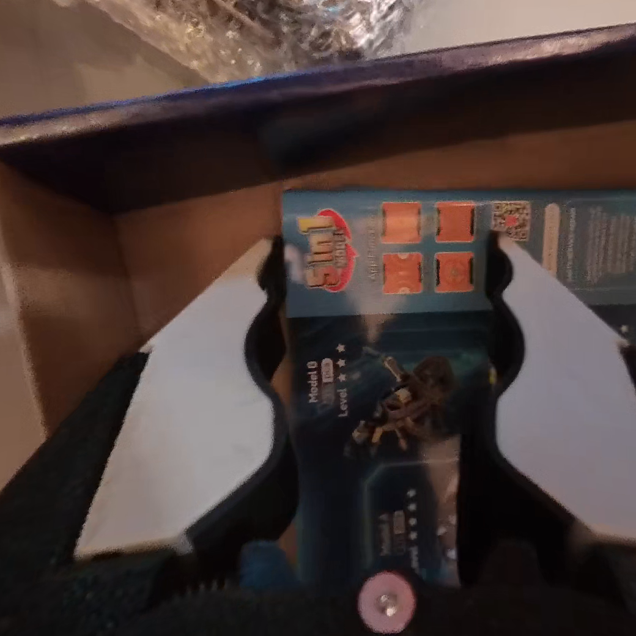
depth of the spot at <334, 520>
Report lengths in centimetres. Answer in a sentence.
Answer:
The range from the camera to the spot at <334, 520> is 15.0 centimetres.
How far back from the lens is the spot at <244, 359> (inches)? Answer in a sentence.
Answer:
In this image, the depth of the spot at <244, 359> is roughly 3.6 inches.
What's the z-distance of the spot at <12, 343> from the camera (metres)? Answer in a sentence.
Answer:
The distance between the lens and the spot at <12, 343> is 0.165 metres.
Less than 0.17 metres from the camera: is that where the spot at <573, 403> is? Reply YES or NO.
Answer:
YES
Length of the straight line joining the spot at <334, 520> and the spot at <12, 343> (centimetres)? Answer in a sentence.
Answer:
The spot at <12, 343> lies at a distance from the spot at <334, 520> of about 11.0 centimetres.
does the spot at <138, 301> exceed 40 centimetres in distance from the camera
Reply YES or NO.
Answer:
NO
